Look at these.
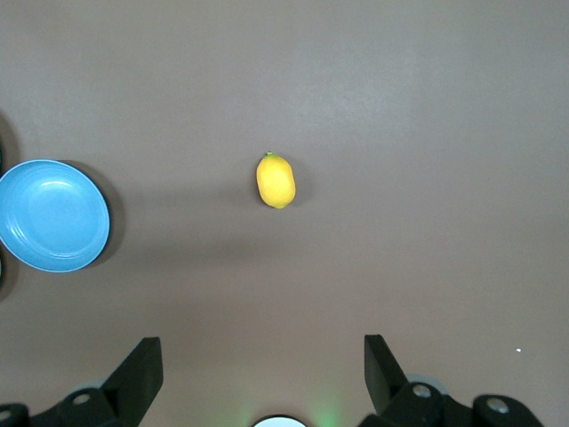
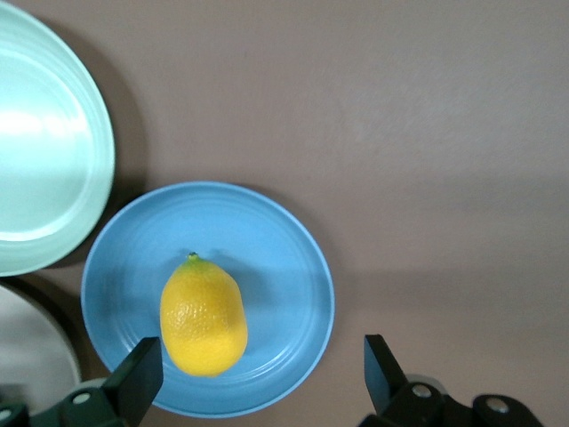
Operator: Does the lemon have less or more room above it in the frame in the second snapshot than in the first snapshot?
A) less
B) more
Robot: B
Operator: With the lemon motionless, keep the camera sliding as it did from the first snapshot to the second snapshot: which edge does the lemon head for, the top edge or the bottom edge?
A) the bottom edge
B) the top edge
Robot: A
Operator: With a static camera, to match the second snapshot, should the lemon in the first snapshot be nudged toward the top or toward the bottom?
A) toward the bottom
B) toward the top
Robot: A
